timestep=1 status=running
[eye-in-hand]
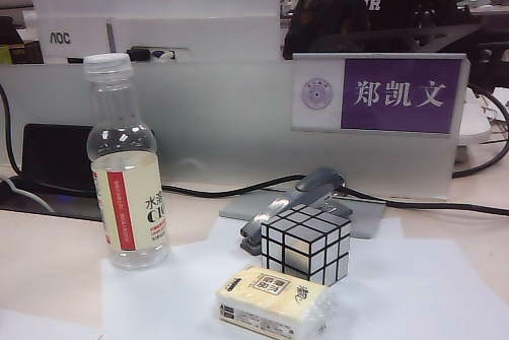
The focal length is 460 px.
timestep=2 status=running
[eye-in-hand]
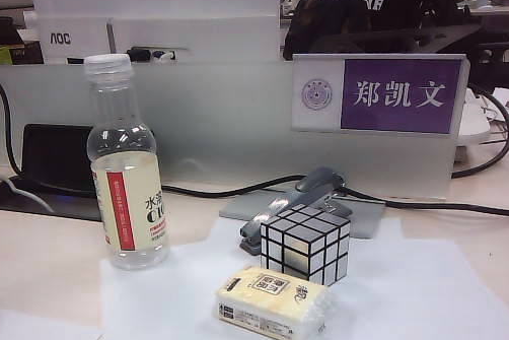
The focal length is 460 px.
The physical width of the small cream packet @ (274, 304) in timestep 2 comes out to 5.4 cm.
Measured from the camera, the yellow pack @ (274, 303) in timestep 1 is 35.7 cm away.
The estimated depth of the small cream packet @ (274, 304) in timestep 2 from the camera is 35.6 cm.
